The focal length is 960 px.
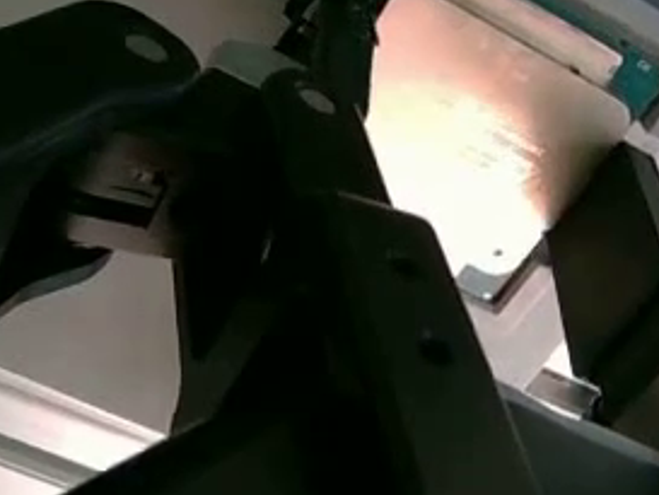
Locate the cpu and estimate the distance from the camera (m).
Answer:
[488, 146], 0.151 m

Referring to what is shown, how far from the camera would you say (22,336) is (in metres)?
0.203

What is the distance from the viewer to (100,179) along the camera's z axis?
10.7 cm

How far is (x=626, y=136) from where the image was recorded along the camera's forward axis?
0.503 ft

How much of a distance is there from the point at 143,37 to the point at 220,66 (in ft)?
0.039

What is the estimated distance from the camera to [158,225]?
0.112 m

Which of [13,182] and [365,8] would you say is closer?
[13,182]

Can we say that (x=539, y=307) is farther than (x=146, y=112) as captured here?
Yes

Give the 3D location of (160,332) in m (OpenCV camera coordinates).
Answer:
(-0.034, 0.017, 0.199)

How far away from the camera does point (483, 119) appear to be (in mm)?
149

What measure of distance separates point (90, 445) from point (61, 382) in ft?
0.090

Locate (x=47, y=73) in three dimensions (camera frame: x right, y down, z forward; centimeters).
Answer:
(-2.9, -1.8, 10.0)

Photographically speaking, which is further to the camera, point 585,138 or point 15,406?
point 15,406

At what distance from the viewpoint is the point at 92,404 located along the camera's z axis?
8.39 inches

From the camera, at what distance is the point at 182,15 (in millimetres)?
157

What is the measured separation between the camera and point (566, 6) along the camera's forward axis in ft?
0.461

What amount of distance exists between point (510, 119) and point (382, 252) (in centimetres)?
6.6
